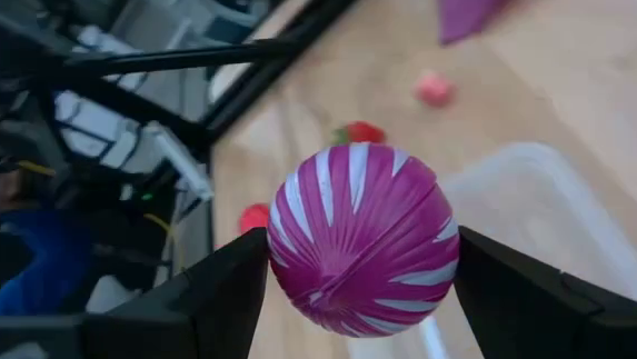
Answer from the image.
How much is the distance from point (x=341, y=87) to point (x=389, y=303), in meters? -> Roughly 0.405m.
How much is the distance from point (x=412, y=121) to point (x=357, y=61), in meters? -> Roughly 0.144m.
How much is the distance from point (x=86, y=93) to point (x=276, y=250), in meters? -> Roughly 0.536m.
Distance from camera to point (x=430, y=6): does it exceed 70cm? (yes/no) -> No
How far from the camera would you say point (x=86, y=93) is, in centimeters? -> The depth is 50.7cm.
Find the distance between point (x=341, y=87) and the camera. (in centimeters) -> Estimated at 46.5cm.
